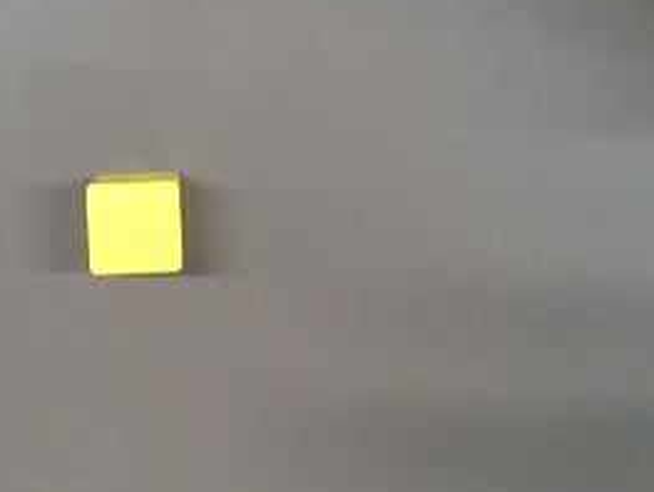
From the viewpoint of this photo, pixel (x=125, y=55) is 53.6 cm away.
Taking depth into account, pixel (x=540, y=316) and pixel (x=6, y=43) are 34.9 cm apart.
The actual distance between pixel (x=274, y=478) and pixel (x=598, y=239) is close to 23.6 cm.
